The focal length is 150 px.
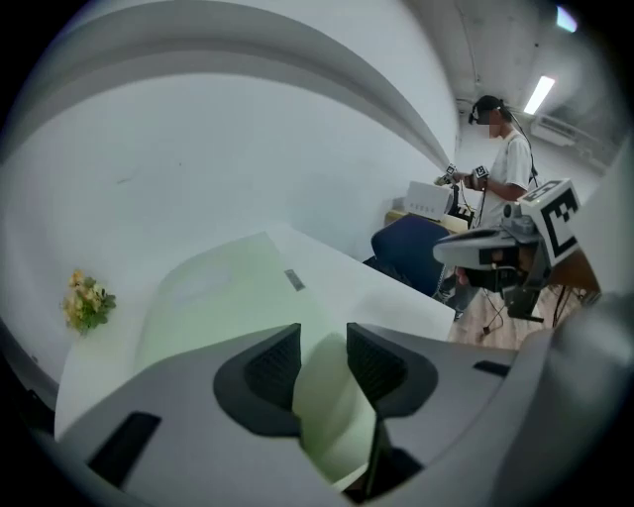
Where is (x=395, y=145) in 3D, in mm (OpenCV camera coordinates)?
(559, -787, 873)

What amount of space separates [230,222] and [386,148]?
3.356ft

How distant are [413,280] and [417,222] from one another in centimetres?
27.8

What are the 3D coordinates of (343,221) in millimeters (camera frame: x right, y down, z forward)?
(138, -179, 814)

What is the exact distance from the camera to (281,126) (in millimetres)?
417

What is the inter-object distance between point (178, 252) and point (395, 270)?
35.13 inches

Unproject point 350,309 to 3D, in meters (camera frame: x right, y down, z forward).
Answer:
(0.058, 0.102, 0.260)

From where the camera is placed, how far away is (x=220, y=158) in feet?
1.152

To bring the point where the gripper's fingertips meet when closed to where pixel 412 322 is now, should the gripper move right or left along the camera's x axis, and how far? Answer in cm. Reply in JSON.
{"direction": "right", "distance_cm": 16.1}

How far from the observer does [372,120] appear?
0.653m

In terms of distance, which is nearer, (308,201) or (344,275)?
(344,275)

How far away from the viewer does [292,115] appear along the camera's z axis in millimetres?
419

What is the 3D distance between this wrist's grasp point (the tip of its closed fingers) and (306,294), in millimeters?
184

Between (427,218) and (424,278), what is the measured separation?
64.0 centimetres

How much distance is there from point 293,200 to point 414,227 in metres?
0.568

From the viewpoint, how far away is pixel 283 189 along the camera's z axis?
0.528 m

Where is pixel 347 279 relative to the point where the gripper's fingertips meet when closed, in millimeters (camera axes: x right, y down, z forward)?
(57, 6, 222)

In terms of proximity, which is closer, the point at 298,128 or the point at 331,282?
the point at 331,282

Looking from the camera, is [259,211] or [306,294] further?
[259,211]

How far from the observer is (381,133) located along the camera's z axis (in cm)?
73.7

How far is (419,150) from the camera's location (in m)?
1.161

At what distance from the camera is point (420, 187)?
90.3cm

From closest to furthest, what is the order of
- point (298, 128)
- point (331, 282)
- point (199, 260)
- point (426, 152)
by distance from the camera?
point (331, 282) → point (199, 260) → point (298, 128) → point (426, 152)

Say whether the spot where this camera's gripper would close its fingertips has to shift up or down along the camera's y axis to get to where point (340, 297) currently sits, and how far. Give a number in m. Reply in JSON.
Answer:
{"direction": "down", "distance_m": 0.034}

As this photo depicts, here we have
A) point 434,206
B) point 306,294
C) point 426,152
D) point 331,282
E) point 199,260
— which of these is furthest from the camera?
point 426,152

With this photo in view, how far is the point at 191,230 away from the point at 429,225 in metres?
0.908

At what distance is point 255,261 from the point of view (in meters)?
0.380
